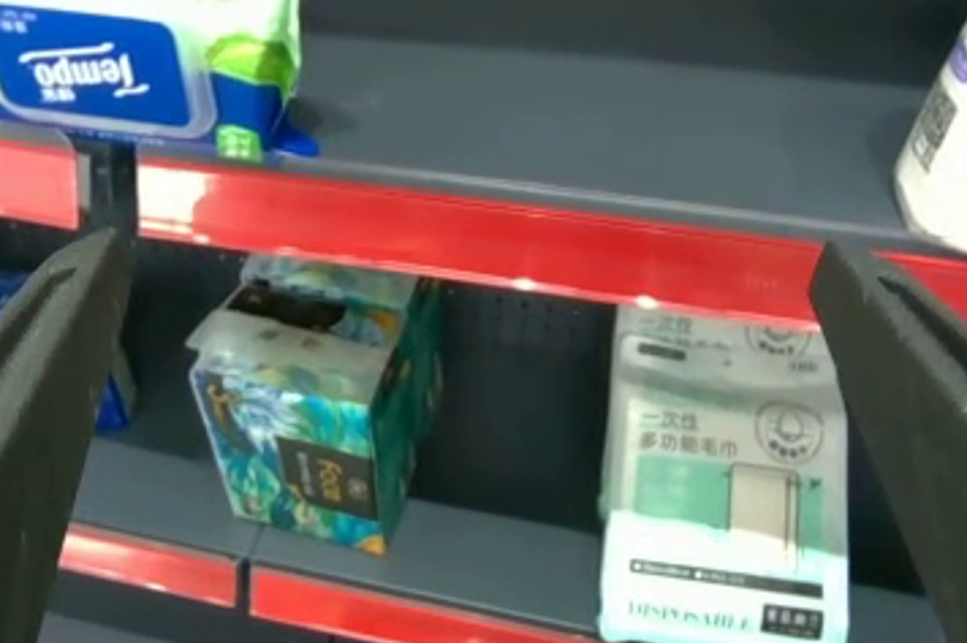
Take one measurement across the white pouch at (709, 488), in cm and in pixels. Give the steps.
Real size ≈ 16.7 cm
Opposite edges: (603, 479), (847, 500)
Size in pixels = √((847 − 603)² + (500 − 479)²) = 245 px
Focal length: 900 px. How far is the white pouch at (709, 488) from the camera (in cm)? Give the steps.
Distance from the camera = focal length × real size ÷ size in pixels = 900 × 16.7 ÷ 245 = 61.3 cm
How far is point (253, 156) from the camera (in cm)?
40.0
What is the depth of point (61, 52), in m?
0.370
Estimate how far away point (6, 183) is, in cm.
42.1
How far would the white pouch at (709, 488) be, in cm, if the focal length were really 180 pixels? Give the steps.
Distance from the camera = focal length × real size ÷ size in pixels = 180 × 16.7 ÷ 245 = 12.3 cm
